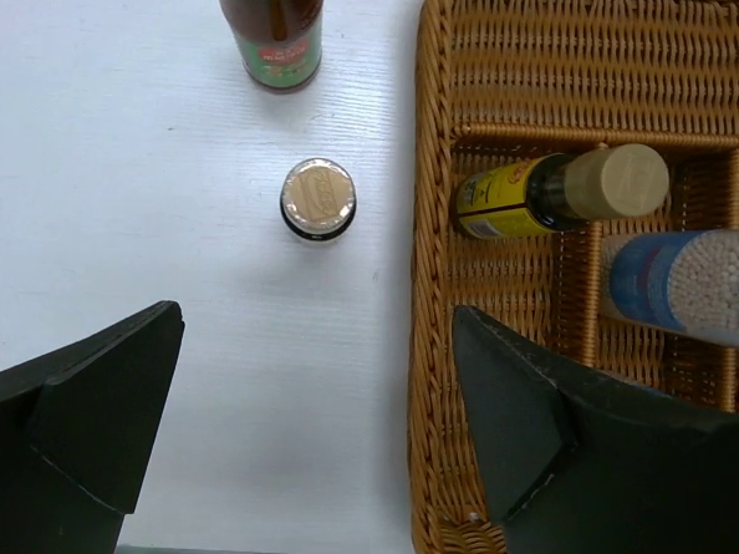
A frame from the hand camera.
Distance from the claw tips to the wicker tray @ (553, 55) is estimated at 28.8 cm.
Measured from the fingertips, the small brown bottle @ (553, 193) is 12.9 cm away.
